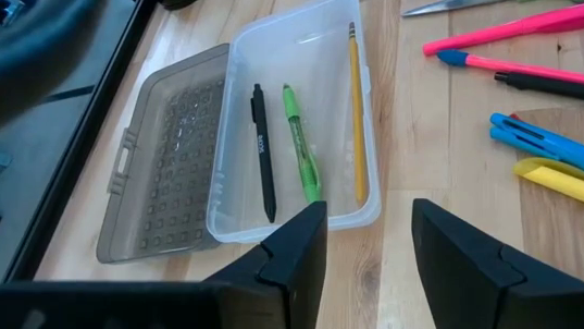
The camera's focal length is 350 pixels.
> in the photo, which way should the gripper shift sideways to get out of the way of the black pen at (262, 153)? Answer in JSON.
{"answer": "right"}
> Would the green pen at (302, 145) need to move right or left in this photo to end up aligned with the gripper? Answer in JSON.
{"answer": "right"}
